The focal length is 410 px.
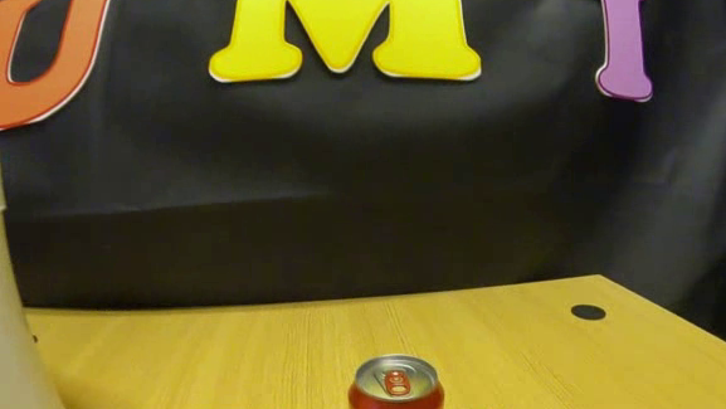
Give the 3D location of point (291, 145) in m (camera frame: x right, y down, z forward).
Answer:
(-0.091, -0.087, 0.506)

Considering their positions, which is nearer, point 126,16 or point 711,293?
point 126,16

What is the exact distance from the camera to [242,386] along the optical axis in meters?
0.370

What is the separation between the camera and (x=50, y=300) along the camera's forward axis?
0.507m

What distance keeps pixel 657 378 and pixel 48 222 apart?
821 mm

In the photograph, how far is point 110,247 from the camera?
49.4 centimetres

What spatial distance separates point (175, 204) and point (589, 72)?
65.2 centimetres

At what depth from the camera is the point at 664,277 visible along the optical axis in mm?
636

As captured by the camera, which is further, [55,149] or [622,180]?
[622,180]

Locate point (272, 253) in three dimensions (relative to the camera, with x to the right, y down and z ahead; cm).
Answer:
(-12.6, 7.5, 54.4)

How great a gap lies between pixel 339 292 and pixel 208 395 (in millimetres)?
270

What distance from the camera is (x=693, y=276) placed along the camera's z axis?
2.049 feet

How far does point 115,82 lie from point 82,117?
7.2 cm

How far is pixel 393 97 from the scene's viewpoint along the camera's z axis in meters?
0.510

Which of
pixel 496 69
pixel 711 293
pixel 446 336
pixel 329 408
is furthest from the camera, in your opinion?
pixel 711 293

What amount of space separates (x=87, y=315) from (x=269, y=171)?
0.402m

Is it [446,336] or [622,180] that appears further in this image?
[622,180]

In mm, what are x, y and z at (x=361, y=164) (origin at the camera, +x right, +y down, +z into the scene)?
(-2, -60, 523)

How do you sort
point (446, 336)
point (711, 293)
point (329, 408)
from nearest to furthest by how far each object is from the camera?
1. point (329, 408)
2. point (446, 336)
3. point (711, 293)

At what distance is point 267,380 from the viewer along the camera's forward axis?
38.2cm

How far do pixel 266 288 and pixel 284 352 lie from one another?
0.144 metres

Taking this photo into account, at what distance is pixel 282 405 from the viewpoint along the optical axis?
336 millimetres

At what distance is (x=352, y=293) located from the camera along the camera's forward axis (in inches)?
22.81
